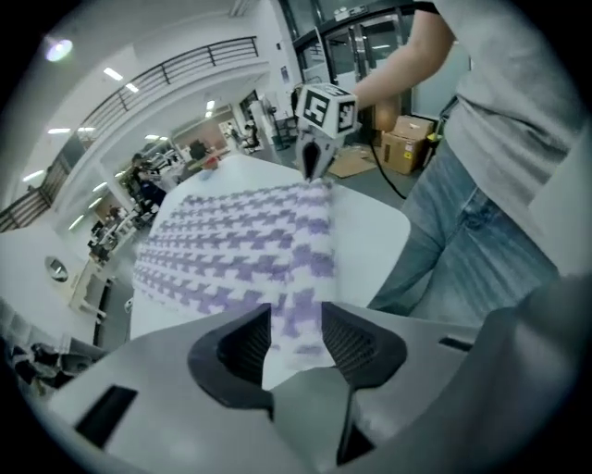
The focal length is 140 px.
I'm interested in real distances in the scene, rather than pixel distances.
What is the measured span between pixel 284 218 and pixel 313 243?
87mm

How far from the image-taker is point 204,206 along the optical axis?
0.380m

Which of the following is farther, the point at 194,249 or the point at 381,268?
the point at 194,249

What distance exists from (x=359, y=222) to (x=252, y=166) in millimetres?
492

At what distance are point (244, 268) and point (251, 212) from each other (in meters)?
0.140

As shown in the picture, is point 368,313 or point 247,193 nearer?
point 368,313

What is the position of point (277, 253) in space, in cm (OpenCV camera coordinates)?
(-3.2, 2.6, 21.5)

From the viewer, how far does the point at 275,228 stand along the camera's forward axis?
0.251 m

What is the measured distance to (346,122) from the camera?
0.181 meters

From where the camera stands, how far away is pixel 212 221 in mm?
314

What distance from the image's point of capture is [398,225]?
210mm

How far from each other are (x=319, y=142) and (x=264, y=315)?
0.287 meters

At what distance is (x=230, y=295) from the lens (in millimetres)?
182

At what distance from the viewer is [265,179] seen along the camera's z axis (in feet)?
1.336

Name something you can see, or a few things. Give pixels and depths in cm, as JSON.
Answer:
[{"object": "towel", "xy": [231, 250], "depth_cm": 23.7}]

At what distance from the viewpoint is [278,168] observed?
44.4 centimetres

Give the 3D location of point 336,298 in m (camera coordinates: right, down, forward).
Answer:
(0.046, 0.073, 0.154)

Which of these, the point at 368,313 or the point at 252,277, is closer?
the point at 368,313
